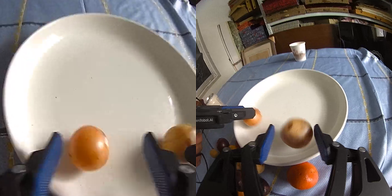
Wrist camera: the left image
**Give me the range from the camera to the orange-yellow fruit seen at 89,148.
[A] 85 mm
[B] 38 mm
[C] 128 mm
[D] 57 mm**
C

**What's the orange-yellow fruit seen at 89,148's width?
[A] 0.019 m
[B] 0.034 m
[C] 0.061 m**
B

